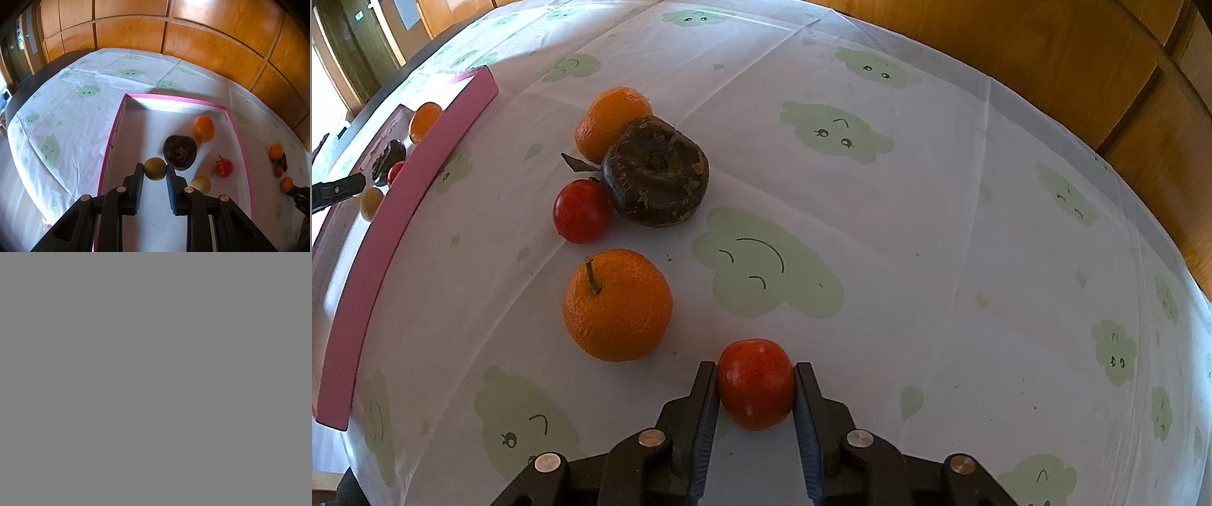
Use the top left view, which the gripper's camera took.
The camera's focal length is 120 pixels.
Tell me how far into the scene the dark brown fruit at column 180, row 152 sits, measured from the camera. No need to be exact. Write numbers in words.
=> thirteen centimetres
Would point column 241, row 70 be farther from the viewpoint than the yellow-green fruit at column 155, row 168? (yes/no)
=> yes
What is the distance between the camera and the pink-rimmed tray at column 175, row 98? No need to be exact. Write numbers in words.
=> nineteen centimetres
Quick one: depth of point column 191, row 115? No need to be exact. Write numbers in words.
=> twenty centimetres
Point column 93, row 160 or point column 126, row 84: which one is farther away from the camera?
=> point column 126, row 84
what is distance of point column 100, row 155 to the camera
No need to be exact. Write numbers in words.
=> fifteen centimetres
